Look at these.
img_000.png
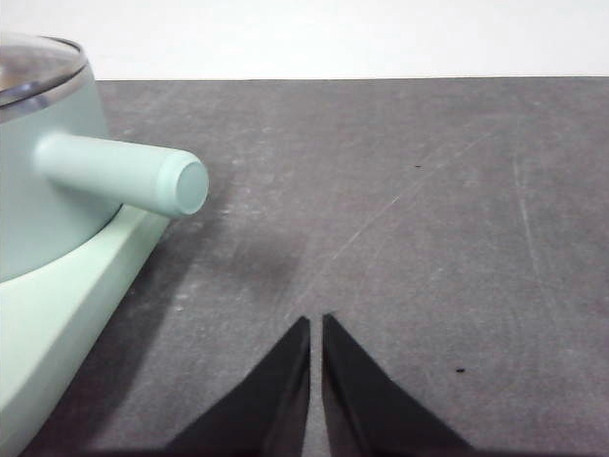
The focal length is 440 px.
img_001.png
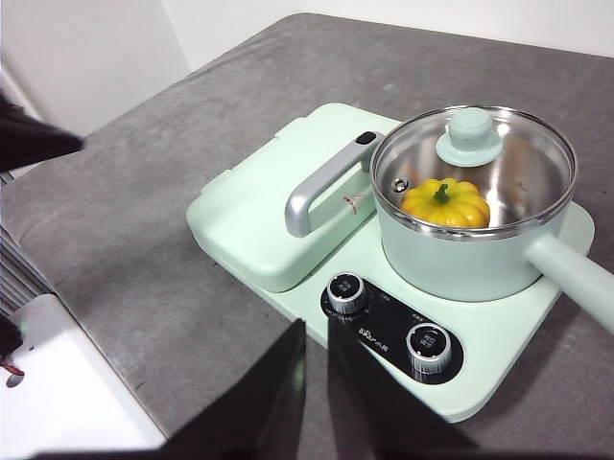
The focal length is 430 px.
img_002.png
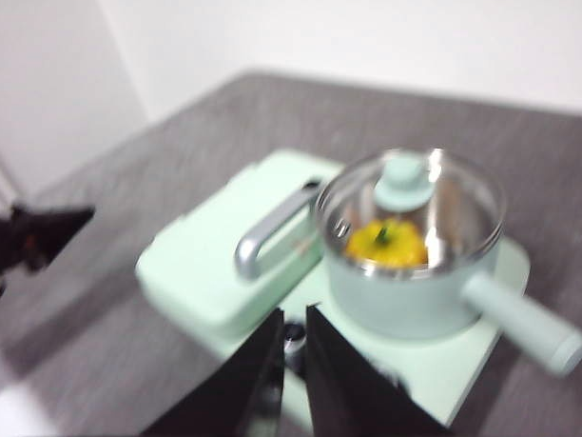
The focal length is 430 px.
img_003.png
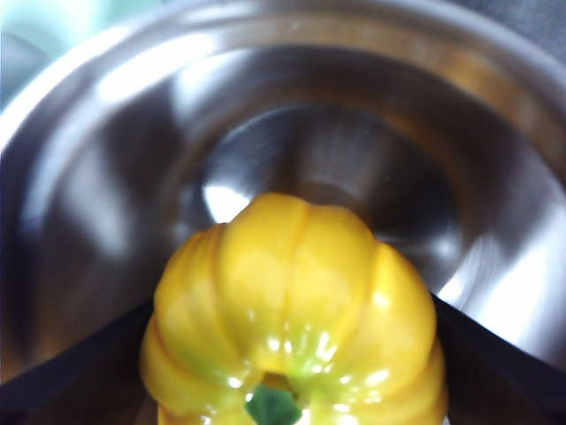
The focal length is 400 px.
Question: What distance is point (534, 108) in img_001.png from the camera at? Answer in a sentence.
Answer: The camera is separated from point (534, 108) in img_001.png by 60.9 cm.

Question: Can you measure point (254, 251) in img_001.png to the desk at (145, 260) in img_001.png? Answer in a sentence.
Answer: From point (254, 251) in img_001.png to the desk at (145, 260) in img_001.png it is 22.2 cm.

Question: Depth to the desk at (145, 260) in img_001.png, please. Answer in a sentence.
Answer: The desk at (145, 260) in img_001.png sits 56.2 cm from the camera.

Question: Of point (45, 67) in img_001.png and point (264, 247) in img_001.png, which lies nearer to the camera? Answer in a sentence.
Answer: Looking at point (45, 67) in img_001.png and point (264, 247) in img_001.png, what sits nearer the lens is point (264, 247) in img_001.png.

